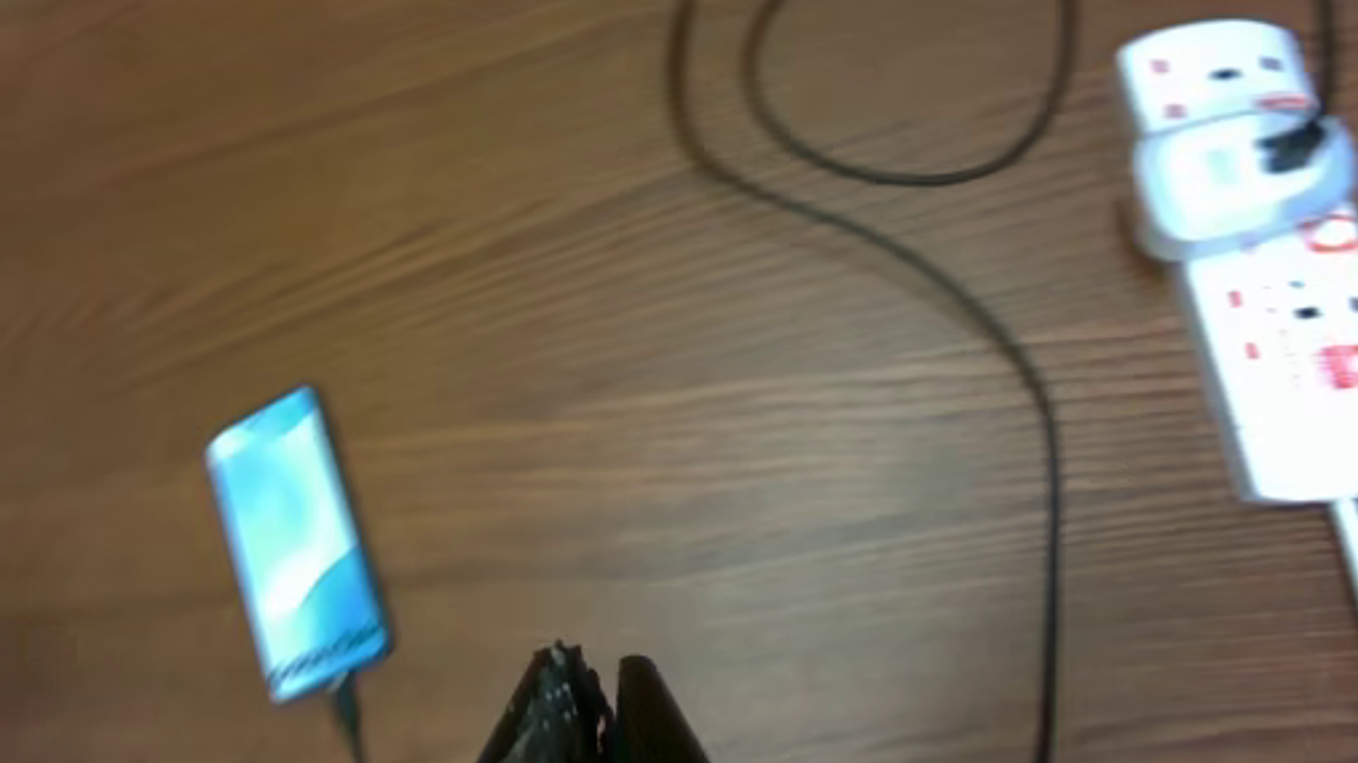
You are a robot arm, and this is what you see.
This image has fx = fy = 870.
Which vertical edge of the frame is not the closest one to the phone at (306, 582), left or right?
right

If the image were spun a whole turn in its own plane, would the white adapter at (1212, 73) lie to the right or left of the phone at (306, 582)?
right

